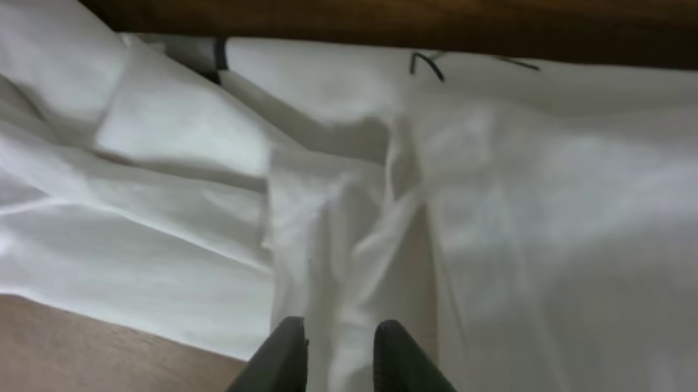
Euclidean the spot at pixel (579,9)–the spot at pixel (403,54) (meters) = 0.060
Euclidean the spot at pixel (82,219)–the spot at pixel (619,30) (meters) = 0.233
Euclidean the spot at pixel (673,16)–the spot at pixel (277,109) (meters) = 0.139
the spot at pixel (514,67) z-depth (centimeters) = 14.4
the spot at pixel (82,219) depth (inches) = 7.8
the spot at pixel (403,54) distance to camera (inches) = 6.1
